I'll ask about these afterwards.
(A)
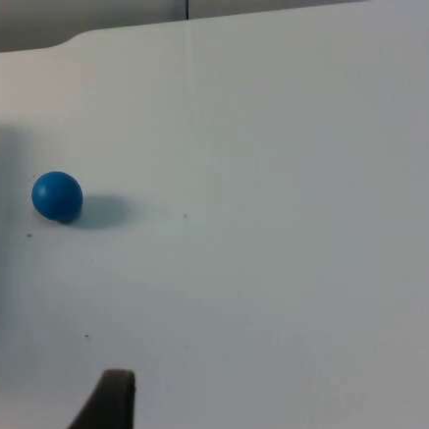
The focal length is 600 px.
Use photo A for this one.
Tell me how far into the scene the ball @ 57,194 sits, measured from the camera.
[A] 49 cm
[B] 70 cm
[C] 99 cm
A
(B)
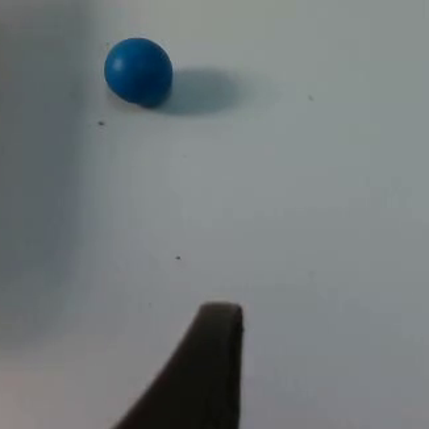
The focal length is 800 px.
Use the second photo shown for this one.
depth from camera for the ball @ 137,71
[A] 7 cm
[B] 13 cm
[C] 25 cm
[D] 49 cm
D
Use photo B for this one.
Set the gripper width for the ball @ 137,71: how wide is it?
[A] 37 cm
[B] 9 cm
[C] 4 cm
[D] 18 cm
C
